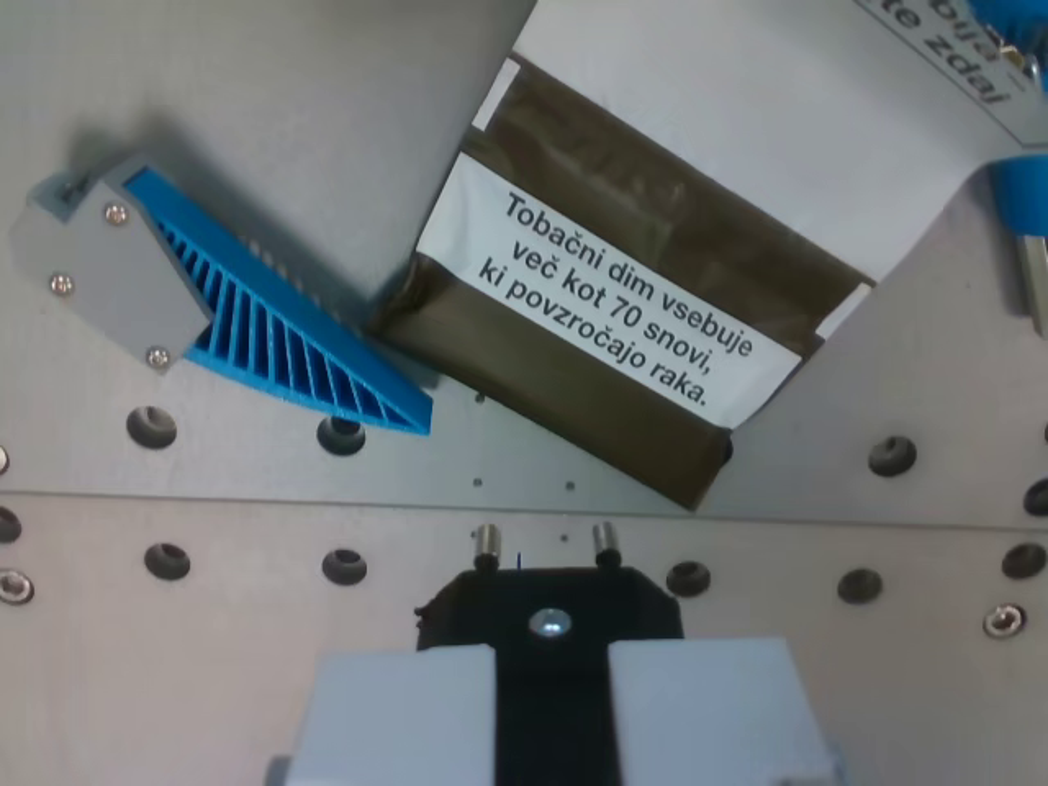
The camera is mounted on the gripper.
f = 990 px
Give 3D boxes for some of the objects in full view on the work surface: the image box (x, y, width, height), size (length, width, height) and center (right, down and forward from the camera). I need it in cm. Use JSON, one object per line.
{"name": "blue ribbed plastic finger", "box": [126, 169, 306, 265], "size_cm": [11.9, 3.4, 3.4], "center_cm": [-8.6, -2.3, 34.0]}
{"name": "brown tobacco pouch", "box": [370, 59, 500, 449], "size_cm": [13.8, 10.3, 1.6], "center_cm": [3.1, -3.2, 34.8]}

